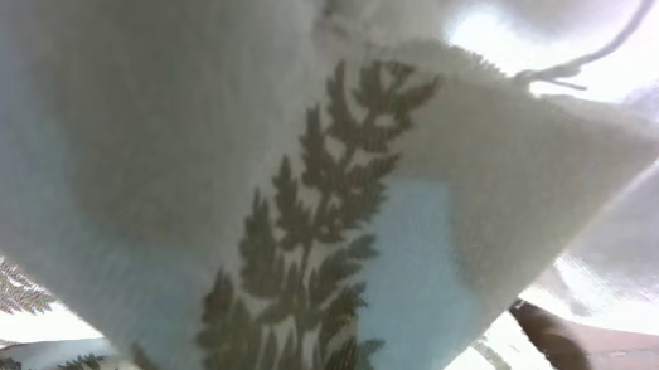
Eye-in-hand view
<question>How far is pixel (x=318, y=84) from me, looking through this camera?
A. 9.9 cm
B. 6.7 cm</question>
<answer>B.</answer>
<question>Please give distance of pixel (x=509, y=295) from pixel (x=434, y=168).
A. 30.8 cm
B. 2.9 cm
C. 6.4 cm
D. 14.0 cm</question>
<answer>B.</answer>
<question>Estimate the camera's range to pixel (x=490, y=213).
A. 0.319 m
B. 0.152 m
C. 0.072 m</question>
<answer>C.</answer>
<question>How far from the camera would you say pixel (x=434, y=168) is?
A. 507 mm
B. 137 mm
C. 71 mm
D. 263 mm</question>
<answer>C.</answer>
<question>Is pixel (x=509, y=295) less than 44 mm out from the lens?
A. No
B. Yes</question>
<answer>A.</answer>
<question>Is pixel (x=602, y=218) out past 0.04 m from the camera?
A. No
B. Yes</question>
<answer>B.</answer>
